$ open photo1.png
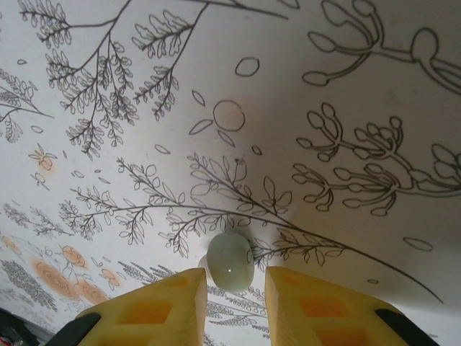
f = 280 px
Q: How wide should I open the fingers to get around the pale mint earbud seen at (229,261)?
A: 1.6 centimetres
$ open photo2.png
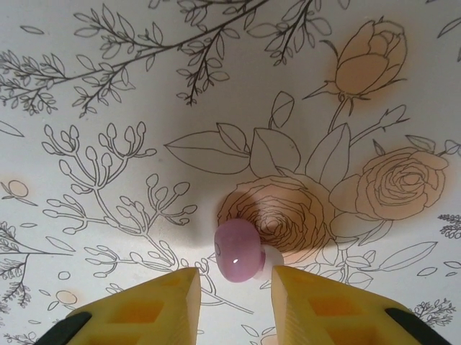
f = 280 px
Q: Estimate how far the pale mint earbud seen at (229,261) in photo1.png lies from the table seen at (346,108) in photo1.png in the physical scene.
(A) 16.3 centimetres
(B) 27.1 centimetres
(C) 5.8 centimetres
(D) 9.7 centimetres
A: C
